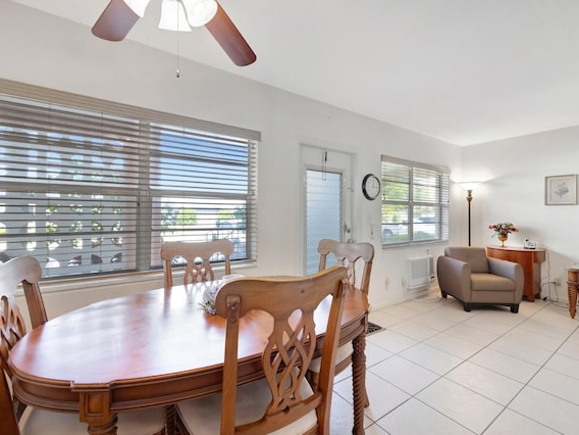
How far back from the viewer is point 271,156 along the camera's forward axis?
104 inches

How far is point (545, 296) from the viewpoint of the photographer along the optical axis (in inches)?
155

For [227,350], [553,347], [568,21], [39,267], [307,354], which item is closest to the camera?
[227,350]

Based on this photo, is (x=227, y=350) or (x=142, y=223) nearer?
(x=227, y=350)

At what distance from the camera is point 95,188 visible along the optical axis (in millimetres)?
1916

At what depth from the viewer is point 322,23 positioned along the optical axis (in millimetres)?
1794

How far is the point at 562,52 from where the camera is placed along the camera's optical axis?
2.03 m

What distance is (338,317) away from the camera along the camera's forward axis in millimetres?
987

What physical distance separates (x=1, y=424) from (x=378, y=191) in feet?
11.5

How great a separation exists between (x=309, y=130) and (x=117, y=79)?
171 cm

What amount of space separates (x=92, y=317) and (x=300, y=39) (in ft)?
6.86

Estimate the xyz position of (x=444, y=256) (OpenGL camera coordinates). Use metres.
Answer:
(2.29, -0.58, -3.95)

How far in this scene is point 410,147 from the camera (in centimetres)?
399

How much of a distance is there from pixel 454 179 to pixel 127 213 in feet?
16.2

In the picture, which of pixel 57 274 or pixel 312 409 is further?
pixel 57 274

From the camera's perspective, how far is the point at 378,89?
2716 mm

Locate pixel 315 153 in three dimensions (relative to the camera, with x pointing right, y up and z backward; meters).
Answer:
(0.29, 0.71, -3.04)

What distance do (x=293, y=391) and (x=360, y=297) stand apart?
0.75 meters

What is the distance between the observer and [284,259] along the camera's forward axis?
107 inches

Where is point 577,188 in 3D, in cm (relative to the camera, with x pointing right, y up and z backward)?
(400, 40, -367)

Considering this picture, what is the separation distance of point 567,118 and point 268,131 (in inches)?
154

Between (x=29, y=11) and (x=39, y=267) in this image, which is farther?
(x=29, y=11)

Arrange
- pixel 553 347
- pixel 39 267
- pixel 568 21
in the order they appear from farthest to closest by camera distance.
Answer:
pixel 553 347 > pixel 568 21 > pixel 39 267
